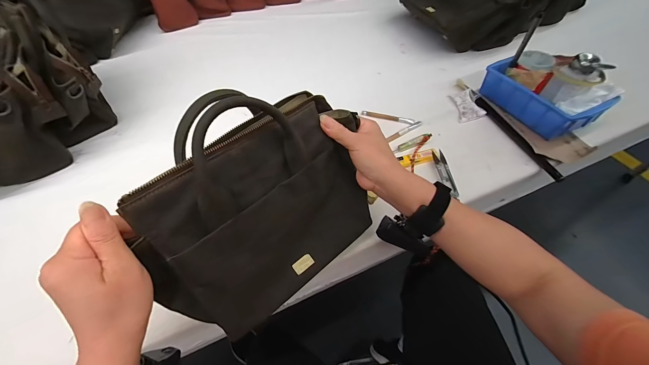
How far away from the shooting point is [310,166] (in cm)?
33.8

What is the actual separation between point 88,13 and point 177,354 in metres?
0.877

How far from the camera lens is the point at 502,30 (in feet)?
2.184

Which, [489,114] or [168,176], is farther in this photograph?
[489,114]

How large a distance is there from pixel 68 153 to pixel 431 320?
89.0 cm

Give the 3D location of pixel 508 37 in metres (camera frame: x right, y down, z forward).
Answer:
(0.478, -0.377, 0.713)

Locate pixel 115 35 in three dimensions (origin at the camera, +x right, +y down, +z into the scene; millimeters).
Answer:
(-582, -408, 761)

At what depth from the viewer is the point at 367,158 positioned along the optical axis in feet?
1.116

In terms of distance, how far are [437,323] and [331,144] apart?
23.39 inches

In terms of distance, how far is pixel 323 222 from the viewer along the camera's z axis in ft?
1.251

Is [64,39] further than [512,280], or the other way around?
[64,39]

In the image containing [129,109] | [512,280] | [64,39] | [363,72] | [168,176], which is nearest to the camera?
[168,176]

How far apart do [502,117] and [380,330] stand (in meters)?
0.804

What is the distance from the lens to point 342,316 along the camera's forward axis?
1009 mm

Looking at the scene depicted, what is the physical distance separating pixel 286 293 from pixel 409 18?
0.791 m

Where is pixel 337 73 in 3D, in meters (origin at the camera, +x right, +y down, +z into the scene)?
(0.035, -0.303, 0.762)

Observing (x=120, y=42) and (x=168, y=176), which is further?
(x=120, y=42)

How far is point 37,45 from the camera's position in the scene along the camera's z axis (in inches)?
18.81

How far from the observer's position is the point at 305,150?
1.068ft

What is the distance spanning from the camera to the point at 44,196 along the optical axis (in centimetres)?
50.1

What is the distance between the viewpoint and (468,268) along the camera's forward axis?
35.2 cm

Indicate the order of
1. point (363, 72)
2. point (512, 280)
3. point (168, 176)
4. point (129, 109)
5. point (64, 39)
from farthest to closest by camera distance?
point (363, 72)
point (129, 109)
point (64, 39)
point (512, 280)
point (168, 176)

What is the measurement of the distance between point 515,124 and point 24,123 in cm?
88.7
